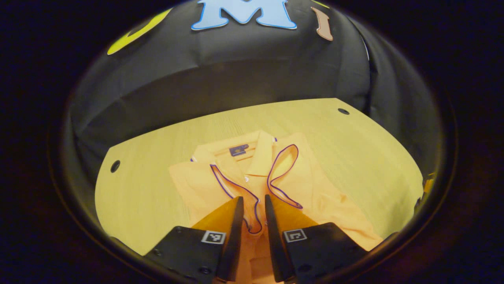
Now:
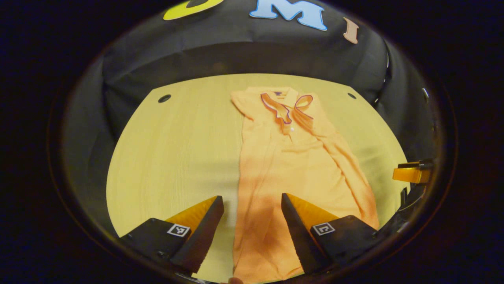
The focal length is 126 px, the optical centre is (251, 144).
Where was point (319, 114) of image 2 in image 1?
[312, 173]
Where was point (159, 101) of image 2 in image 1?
[111, 170]
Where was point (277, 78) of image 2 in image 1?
[241, 114]
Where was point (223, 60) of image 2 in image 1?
[168, 103]
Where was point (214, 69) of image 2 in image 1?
[161, 116]
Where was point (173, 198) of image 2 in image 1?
out of view
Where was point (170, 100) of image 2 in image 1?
[119, 170]
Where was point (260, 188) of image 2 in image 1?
out of view
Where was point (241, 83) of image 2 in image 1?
[192, 135]
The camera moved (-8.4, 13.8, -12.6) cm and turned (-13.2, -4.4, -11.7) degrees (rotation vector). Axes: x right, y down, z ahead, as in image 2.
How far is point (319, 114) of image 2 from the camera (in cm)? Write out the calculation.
Match in image 1: (312, 173)
Lens distortion: too large to triangulate
Depth by eye ≈ 32.5 cm
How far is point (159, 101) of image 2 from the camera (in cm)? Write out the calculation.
Match in image 1: (111, 170)
Lens distortion: too large to triangulate
Depth by eye ≈ 37.3 cm
